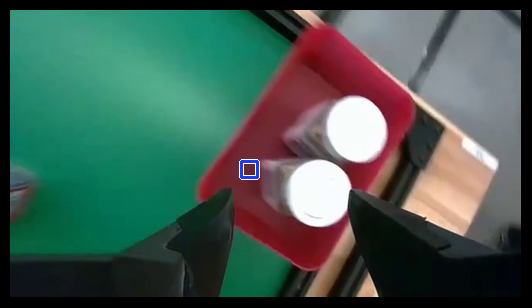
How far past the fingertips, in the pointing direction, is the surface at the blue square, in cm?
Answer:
15.3 cm ahead.
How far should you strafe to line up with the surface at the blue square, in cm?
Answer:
Roughly 3.1 cm left.
